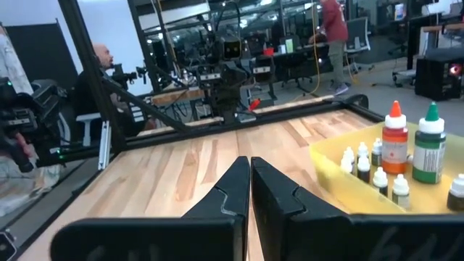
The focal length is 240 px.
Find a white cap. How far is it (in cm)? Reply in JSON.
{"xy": [457, 189], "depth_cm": 28.8}
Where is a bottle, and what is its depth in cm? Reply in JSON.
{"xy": [431, 135], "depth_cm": 32.9}
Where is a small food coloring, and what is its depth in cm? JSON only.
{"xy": [400, 194], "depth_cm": 30.9}
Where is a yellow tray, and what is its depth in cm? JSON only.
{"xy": [359, 198], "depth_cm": 29.9}
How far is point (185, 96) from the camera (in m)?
1.75
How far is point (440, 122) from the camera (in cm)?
32.4
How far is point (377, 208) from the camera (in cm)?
27.2
